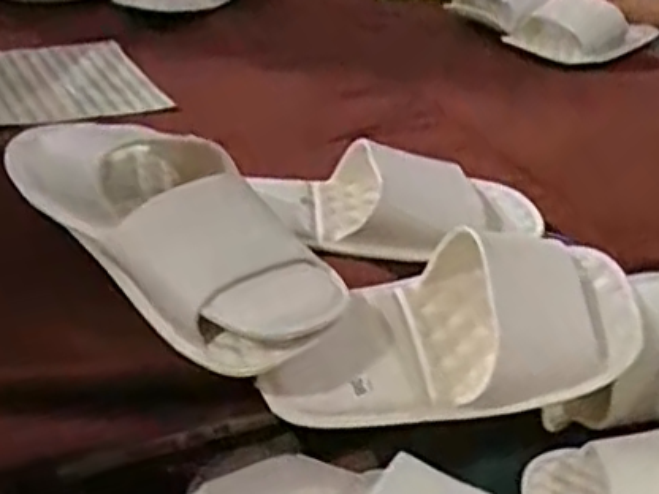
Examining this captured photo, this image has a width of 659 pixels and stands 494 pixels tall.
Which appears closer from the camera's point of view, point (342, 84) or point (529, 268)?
point (529, 268)

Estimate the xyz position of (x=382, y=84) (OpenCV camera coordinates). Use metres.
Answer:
(0.056, -0.171, 0.978)

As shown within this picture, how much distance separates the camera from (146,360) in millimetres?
509

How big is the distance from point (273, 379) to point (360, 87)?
51.9cm

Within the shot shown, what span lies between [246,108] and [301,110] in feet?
0.190

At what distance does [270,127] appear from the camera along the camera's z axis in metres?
0.963

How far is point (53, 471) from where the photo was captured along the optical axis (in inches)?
20.53

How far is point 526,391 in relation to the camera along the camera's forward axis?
0.556m

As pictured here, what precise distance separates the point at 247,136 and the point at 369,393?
470 mm

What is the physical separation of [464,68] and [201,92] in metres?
0.319

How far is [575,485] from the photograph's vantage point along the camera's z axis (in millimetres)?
587

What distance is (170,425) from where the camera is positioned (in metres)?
0.545

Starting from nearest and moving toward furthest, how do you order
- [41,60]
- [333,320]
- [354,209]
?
[333,320] < [354,209] < [41,60]

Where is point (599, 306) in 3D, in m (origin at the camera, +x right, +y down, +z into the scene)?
(0.171, 0.038, 0.587)

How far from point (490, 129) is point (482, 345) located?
566 millimetres

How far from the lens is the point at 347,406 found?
0.527 m

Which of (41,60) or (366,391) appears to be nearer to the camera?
(366,391)

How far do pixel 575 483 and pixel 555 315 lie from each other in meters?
0.110

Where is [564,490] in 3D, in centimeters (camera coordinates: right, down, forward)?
(14.7, 15.2, 58.2)

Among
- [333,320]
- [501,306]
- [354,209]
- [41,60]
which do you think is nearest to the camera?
[333,320]

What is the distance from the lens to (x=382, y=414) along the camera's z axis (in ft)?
1.756

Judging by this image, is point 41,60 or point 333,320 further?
point 41,60

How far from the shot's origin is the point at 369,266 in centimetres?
62.2
